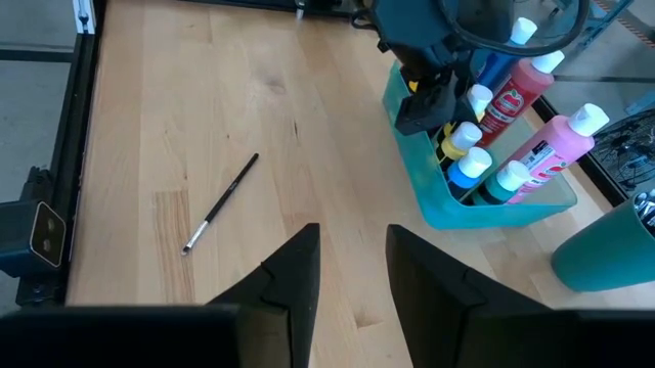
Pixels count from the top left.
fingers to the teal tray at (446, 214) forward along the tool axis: 24.4 centimetres.
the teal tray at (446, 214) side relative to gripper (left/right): Right.
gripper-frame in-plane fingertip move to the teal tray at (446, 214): Right by 12.6 centimetres, down by 11.1 centimetres.
